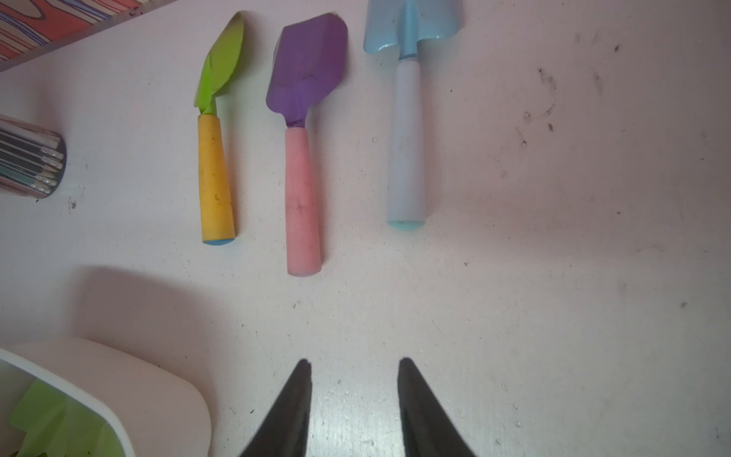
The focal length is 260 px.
Measuring sideways from the yellow handle near (217, 213), which edge of the frame, left or right, could a ruler reach only in the longest distance?
A) left
B) right
B)
If the camera turned away from the yellow-green shovel near (222, 59) by mistake, from which edge of the view would the yellow-green shovel near (222, 59) leave, right or left?
A) right
B) left
B)
Were the yellow handle near (217, 213) exchanged with an item placed at the very middle of the picture, in which direction, right or left, would the yellow handle near (217, 213) be carried?
A) left
B) right
B)
Treating the picture as a map oriented with south at the top, which is further south: the yellow-green shovel near (222, 59) or the yellow handle near (217, 213)?
A) the yellow handle
B) the yellow-green shovel
B)
